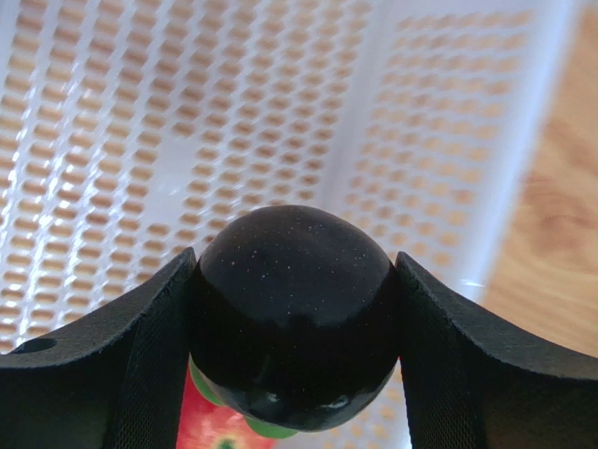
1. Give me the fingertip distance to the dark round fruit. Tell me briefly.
Roughly 3.7 cm.
